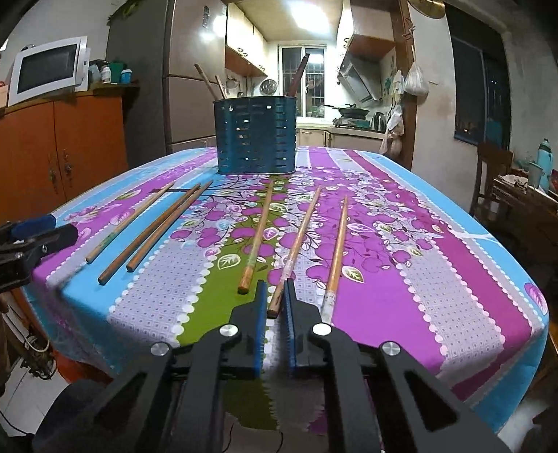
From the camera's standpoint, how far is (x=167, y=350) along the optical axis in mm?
62

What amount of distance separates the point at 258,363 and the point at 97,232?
25.9 cm

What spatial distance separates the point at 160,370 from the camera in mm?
53

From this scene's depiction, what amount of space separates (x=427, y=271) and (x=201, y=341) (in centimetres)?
16.7

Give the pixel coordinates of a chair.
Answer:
(492, 175)

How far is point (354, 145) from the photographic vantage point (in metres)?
1.65

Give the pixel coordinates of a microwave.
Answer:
[49, 72]

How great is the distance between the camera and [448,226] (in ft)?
0.71

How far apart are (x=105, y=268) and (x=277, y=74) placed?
3.90m

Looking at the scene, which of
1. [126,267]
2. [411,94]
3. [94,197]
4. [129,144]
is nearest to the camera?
[126,267]

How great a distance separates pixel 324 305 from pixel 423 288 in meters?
0.08

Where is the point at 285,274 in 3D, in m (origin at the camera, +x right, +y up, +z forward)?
(0.004, -0.032, 0.148)

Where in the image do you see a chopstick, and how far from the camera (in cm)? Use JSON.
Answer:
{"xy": [295, 244], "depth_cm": 18.2}

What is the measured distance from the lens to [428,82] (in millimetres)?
1060

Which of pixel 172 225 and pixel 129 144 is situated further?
pixel 129 144

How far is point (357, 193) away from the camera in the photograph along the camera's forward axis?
307 millimetres

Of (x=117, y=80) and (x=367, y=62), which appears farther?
(x=367, y=62)

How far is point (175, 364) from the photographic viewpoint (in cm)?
6.1

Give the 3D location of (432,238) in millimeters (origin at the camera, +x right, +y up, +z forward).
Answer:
(161, -11, 193)

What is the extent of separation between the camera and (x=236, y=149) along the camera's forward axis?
1.235ft
